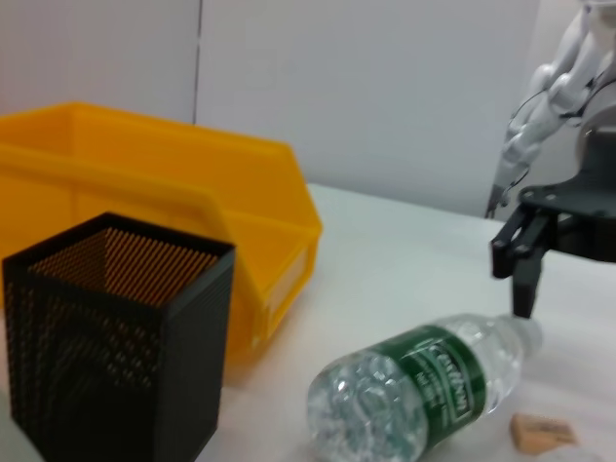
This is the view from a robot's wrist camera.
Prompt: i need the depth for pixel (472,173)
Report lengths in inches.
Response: about 29.7 in

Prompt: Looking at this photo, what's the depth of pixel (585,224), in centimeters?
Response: about 28.3 cm

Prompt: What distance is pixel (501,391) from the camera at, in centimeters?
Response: about 33.3 cm

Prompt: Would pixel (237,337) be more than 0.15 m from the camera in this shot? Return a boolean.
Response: true

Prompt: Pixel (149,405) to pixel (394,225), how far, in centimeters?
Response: about 46.1 cm

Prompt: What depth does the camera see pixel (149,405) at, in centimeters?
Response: about 23.6 cm

